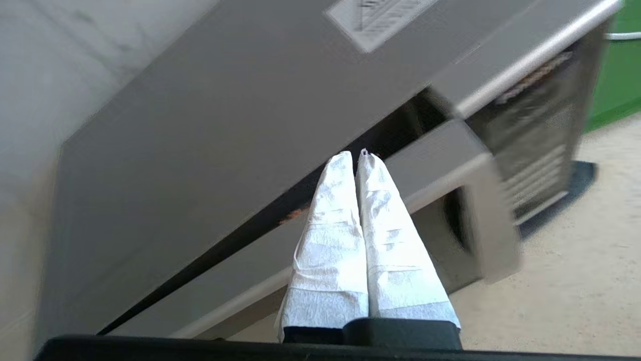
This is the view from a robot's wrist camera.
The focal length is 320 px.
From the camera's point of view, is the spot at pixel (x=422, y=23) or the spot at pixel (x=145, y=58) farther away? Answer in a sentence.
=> My answer is the spot at pixel (x=145, y=58).
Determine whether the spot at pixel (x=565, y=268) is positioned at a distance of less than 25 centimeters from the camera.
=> No
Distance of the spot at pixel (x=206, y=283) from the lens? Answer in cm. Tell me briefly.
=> Around 21.0 centimeters.
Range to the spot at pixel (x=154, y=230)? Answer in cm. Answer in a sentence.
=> That's 25.7 centimeters.
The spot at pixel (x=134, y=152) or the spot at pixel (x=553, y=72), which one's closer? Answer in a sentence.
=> The spot at pixel (x=553, y=72) sits closer.
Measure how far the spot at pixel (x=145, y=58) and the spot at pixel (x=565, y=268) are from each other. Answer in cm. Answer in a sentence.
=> My estimate is 57.1 centimeters.
